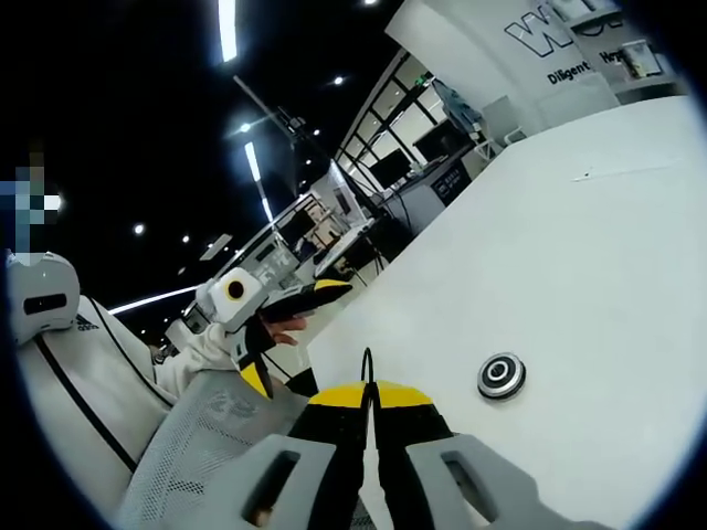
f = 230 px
Of the point at (529, 168) and the point at (403, 175), the camera is closer to the point at (529, 168).
Measured from the camera, the point at (236, 269) is 0.27 m away.
Checking the point at (487, 134) against the point at (241, 212), the one with less depth is the point at (487, 134).
The photo places the point at (324, 460) at a depth of 0.05 m.
The depth of the point at (182, 314) is 4.13 m.
